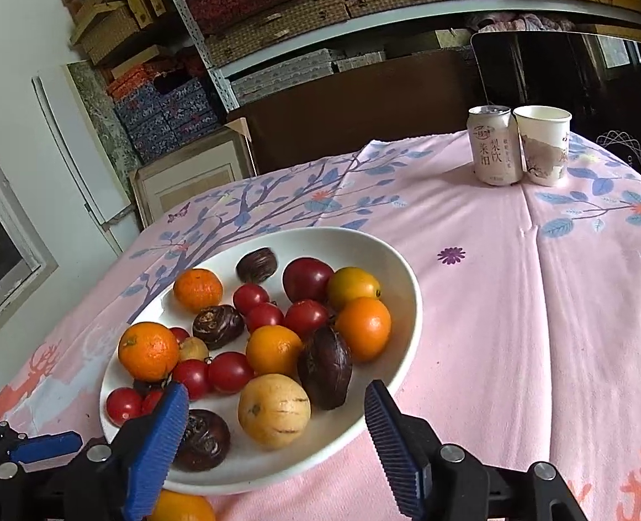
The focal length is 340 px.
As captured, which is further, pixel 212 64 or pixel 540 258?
pixel 212 64

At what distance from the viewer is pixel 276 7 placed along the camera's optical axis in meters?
0.937

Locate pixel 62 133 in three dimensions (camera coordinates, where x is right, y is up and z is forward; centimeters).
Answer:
(-110.0, 60.8, 110.5)

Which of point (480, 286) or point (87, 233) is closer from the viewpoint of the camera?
point (480, 286)

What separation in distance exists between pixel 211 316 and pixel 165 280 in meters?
0.201

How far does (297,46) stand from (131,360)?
3.853 ft

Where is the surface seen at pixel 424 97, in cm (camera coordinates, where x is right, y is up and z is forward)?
(35.5, 54.5, 100.8)

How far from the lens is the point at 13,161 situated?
910 mm

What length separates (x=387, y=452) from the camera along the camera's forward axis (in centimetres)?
8.6

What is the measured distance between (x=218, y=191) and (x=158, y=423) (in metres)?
0.650

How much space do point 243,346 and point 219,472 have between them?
4.46 inches

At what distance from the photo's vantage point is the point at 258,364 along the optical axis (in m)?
0.205

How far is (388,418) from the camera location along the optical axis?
0.090 m

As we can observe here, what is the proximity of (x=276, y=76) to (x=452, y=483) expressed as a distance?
132.7cm

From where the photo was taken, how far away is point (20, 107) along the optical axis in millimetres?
911

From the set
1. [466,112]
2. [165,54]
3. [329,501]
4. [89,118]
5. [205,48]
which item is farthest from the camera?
[165,54]

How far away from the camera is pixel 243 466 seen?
0.163 meters

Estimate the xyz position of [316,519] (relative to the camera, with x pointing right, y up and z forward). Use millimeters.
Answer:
(2, -130, 136)

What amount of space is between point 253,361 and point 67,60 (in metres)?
1.823

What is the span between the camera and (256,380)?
17.6 centimetres

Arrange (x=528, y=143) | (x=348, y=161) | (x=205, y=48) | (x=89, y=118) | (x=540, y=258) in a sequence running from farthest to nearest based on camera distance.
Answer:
(x=89, y=118), (x=205, y=48), (x=348, y=161), (x=528, y=143), (x=540, y=258)

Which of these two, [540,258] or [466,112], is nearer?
[540,258]

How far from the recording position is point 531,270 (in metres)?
0.236
